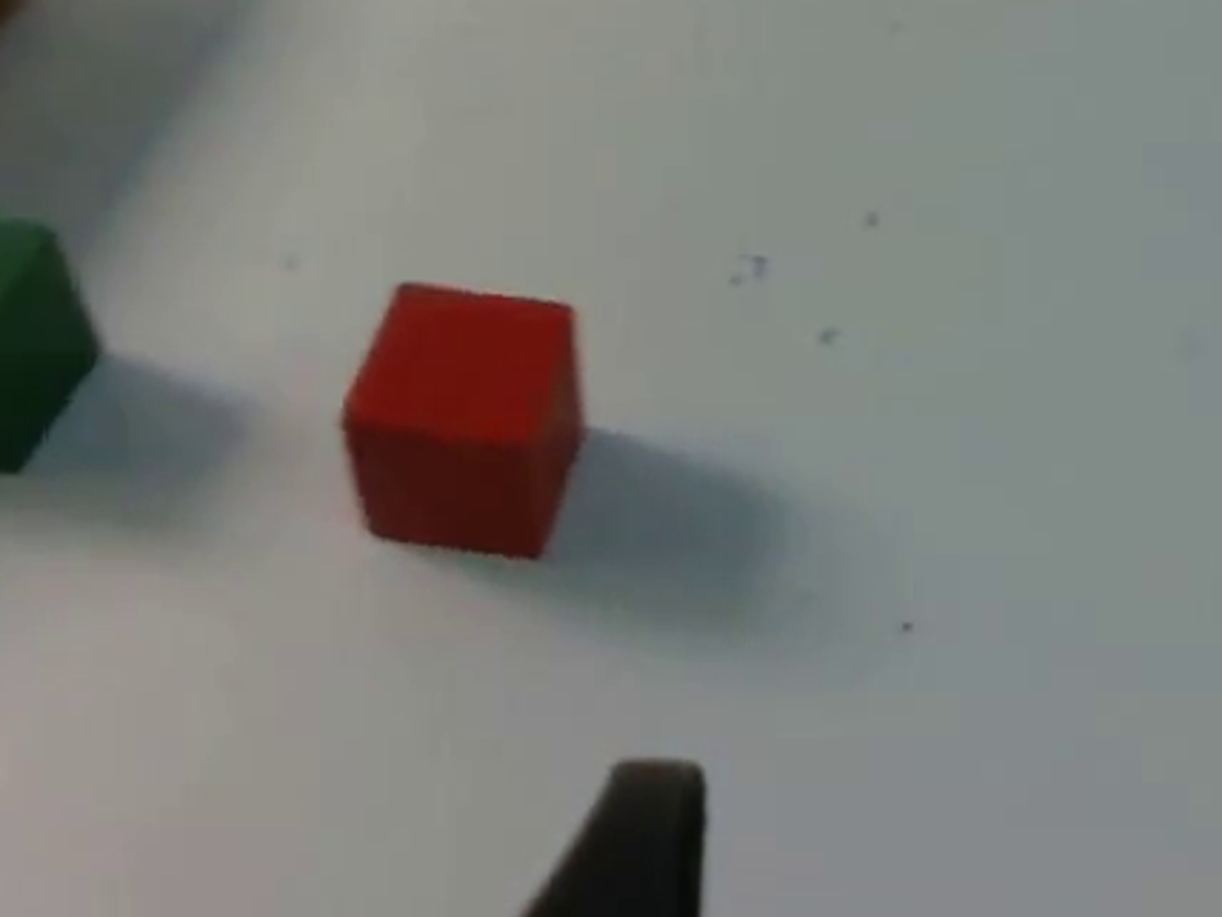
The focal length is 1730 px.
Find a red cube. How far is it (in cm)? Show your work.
Position in the image: (463, 407)
Opposite edges: (446, 547), (481, 295)
Size in pixels = √((481 - 446)² + (547 - 295)²) = 254 px
Physical size ≈ 6.9 cm
Depth = focal length × physical size / size in pixels = 1730 × 6.9 / 254 = 47.0 cm
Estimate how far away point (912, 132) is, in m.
0.588
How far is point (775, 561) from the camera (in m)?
0.473
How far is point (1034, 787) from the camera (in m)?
0.430
